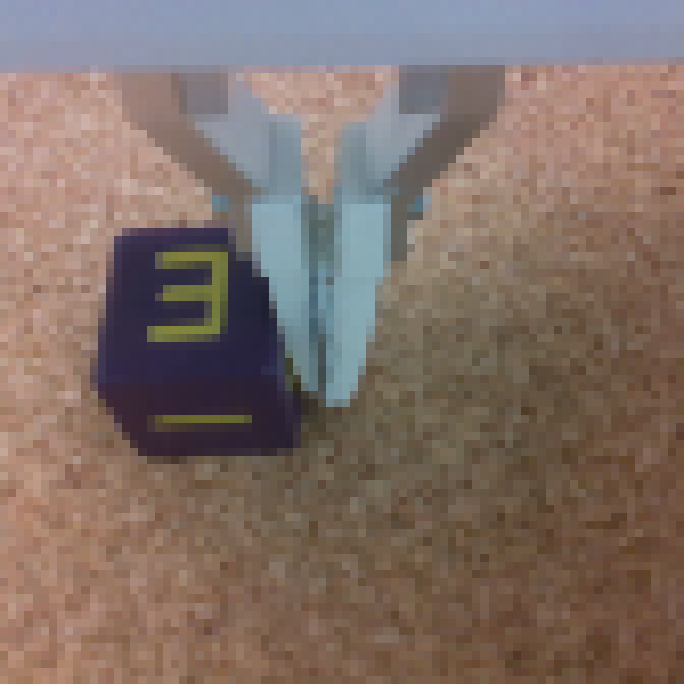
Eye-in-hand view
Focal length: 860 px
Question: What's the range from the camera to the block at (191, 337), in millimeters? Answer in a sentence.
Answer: The block at (191, 337) is at a depth of 232 millimeters.

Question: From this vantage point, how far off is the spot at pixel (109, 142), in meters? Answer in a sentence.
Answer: The estimated depth of the spot at pixel (109, 142) from the camera is 0.234 meters.

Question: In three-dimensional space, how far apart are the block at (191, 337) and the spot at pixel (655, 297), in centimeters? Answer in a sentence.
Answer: The 3D distance between the block at (191, 337) and the spot at pixel (655, 297) comes to 11.8 centimeters.

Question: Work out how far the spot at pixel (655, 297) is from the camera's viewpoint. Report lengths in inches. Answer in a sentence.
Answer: Seen from the camera, the spot at pixel (655, 297) lies at a depth of 7.6 inches.

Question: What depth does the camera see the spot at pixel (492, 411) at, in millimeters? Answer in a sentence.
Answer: Along the camera's viewing axis, the spot at pixel (492, 411) is 182 millimeters out.

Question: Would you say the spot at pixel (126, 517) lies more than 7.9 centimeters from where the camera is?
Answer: yes

